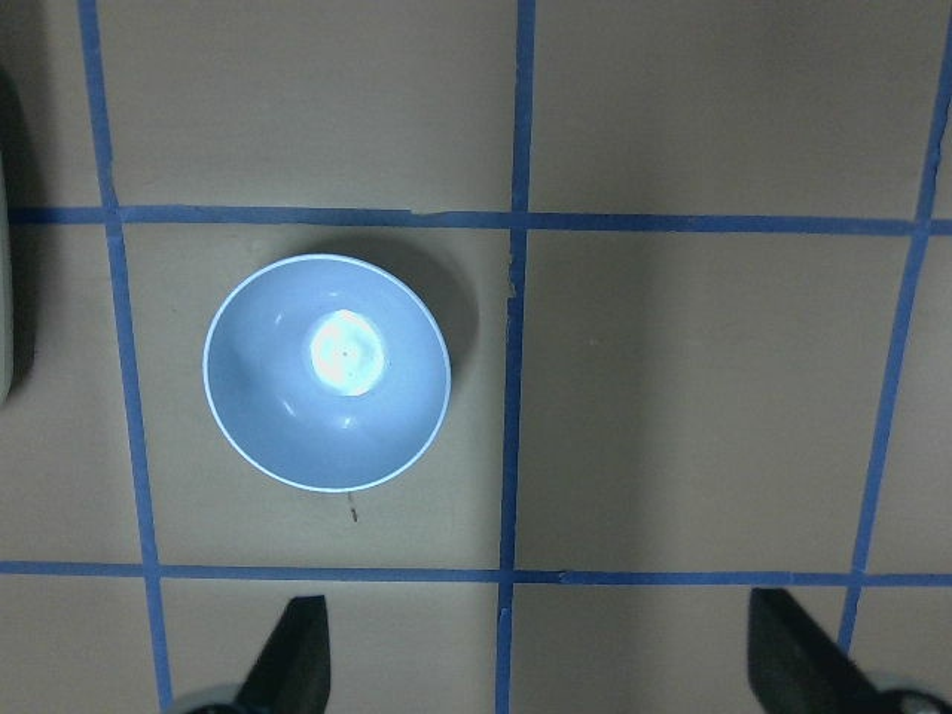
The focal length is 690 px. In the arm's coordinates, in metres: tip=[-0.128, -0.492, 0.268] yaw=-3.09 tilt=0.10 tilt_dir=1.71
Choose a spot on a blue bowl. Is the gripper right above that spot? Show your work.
Blue bowl: pixel (325, 365)
Spot straight below the gripper: (498, 355)
Offset right in the picture: about -0.107 m
Offset up in the picture: about -0.002 m
Picture right, in the arm's axes = (cos(yaw), sin(yaw)) = (cos(-3.09), sin(-3.09)) = (-0.999, -0.052)
Picture up, in the arm's axes = (-sin(yaw), cos(yaw)) = (0.052, -0.999)
Move = offset right * picture right + offset up * picture up = -0.107 * (-0.999, -0.052) + (-0.002) * (0.052, -0.999) = (0.107, 0.008) m
Target = tip + move = (-0.128, -0.492) + (0.107, 0.008) = (-0.021, -0.484) m
Length of the move = sqrt(0.107^2 + 0.008^2) = 0.107 m
Lined up (within 0.02 m)? 0.107 >= 0.02, so no
